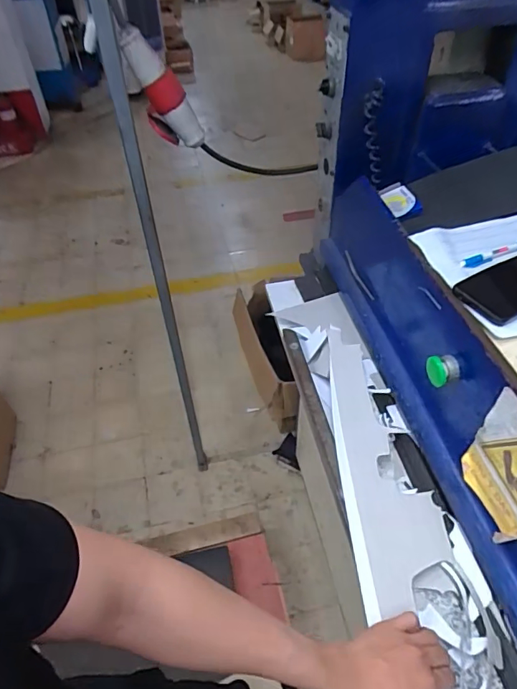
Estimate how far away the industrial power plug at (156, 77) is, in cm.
89.0
